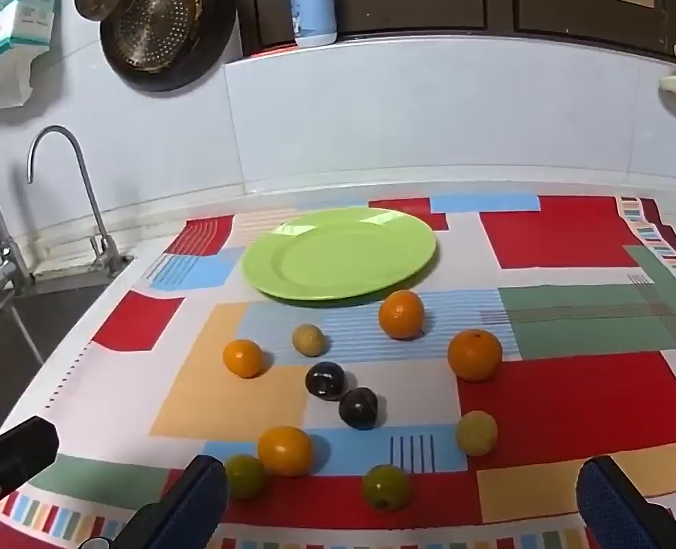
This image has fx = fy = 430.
range to the green plate at (286, 264): 0.492 metres
range to the colourful patchwork cloth at (576, 396): 0.265 metres
range to the spot at (390, 185): 0.590 metres
range to the spot at (247, 114): 0.577 metres
range to the spot at (380, 389): 0.307 metres
range to the spot at (339, 402): 0.302 metres
which farther the spot at (427, 492) vs the spot at (305, 414): the spot at (305, 414)
the spot at (454, 205) z distance from camera: 0.570 metres
